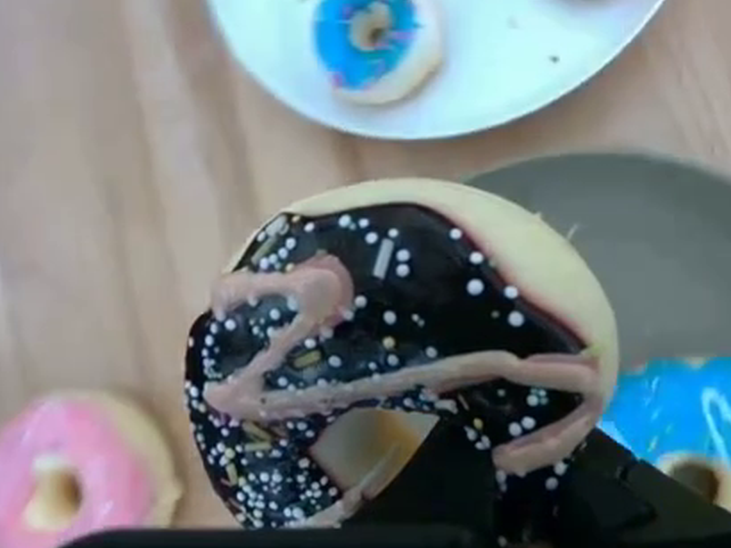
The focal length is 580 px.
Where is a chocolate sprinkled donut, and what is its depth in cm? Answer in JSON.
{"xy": [384, 309], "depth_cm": 7.5}
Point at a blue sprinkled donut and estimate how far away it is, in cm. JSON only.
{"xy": [701, 416], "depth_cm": 17.3}
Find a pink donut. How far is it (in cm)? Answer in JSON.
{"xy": [79, 464], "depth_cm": 22.3}
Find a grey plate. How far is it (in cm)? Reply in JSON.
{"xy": [724, 286], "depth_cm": 19.8}
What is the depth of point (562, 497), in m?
0.072
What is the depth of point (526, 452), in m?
0.074
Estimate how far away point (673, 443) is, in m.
0.174
